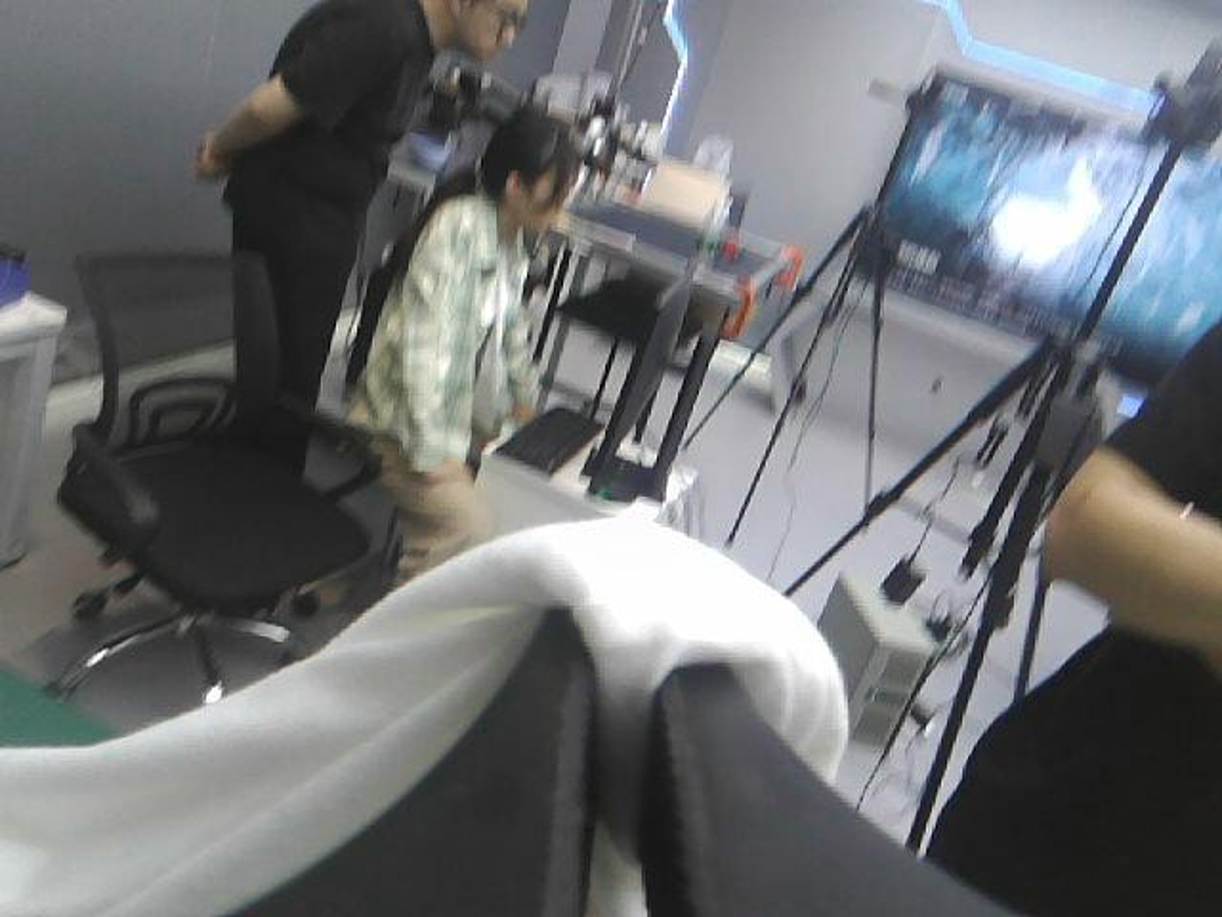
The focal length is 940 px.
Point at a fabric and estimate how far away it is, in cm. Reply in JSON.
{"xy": [413, 400], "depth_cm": 190.0}
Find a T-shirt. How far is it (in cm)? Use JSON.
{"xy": [354, 58], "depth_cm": 182.9}
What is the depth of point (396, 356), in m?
1.926
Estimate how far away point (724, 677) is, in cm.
9.7
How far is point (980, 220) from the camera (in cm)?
448.1
